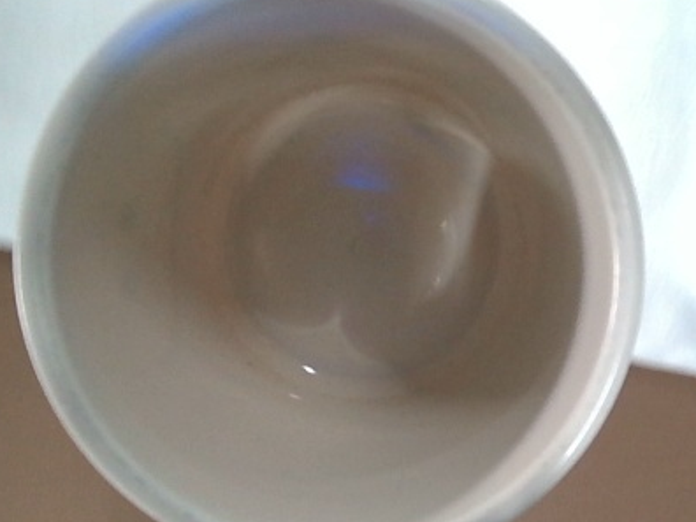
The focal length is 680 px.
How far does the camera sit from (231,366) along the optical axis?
16.6 cm

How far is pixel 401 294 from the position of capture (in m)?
0.192

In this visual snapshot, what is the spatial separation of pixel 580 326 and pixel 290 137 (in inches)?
3.83

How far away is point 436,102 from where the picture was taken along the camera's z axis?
173 millimetres

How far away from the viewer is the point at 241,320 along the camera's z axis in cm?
18.5

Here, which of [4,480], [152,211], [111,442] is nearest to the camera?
[111,442]

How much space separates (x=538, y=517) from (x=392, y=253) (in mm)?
121

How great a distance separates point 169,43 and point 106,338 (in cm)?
4.9

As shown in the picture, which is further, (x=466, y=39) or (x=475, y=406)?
(x=475, y=406)

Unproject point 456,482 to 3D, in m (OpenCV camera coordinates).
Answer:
(0.020, 0.040, 0.120)

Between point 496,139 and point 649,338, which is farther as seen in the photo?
point 649,338

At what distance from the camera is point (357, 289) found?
19.2 centimetres

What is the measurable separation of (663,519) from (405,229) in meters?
0.156

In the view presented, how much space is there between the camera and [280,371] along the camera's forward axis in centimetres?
18.2

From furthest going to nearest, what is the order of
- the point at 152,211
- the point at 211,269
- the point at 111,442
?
the point at 211,269
the point at 152,211
the point at 111,442

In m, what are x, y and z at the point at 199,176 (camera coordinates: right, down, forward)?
(-0.034, -0.019, 0.167)

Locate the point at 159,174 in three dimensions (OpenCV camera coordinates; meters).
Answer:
(-0.037, -0.017, 0.144)

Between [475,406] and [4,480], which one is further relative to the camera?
[4,480]

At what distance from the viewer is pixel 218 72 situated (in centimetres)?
13.5

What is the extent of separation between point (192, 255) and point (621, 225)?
0.337 feet

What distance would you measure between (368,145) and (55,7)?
115 mm

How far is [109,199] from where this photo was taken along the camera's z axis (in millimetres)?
125

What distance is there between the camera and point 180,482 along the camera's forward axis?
111mm
